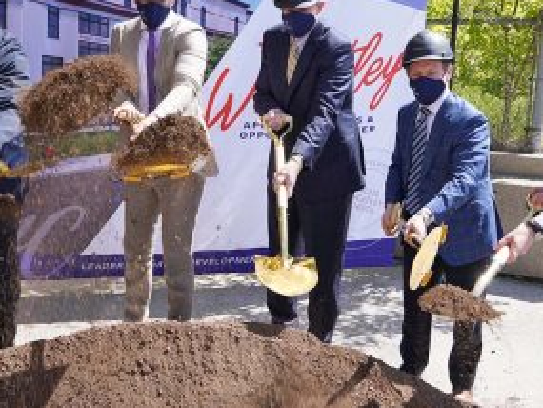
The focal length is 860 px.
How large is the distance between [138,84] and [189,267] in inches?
37.7

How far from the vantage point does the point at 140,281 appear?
4.40 meters

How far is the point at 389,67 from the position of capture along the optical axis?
18.5 feet

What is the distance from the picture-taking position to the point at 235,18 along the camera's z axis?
532cm

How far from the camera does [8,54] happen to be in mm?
3826

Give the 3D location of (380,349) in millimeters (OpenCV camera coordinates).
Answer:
(582, 796, 4814)

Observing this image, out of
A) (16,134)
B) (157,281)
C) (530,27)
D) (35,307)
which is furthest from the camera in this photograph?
(530,27)

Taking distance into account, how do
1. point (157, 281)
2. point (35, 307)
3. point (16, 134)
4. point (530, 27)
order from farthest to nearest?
point (530, 27) > point (157, 281) > point (35, 307) > point (16, 134)

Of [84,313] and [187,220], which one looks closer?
[187,220]

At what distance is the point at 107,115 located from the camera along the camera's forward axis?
3874 millimetres

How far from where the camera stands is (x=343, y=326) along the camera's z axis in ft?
16.9

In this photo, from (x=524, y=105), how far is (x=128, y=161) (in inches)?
154

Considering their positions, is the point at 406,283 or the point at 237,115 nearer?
the point at 406,283

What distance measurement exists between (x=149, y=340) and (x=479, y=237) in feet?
4.87

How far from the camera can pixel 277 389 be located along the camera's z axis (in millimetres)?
3015

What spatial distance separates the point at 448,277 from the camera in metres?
3.90

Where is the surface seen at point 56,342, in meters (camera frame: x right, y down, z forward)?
(-0.83, 0.53, 3.24)

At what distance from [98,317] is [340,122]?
187 centimetres

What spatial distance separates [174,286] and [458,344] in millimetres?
1366

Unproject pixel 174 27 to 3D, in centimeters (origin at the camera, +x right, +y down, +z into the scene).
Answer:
(-46, -83, 401)

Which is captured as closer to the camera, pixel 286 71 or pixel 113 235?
pixel 286 71

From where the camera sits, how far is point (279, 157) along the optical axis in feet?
12.4

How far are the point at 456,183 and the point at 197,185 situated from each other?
48.6 inches
